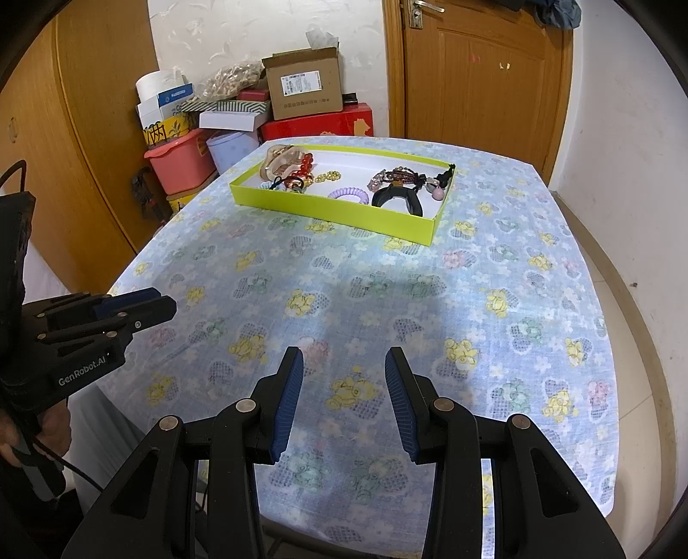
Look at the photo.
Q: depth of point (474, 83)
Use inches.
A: 28.5 in
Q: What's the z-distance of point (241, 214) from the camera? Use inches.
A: 12.8 in
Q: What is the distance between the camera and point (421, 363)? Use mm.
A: 176 mm
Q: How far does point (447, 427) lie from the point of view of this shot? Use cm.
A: 6.6 cm
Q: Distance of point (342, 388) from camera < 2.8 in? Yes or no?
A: no
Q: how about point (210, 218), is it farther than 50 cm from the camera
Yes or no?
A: no
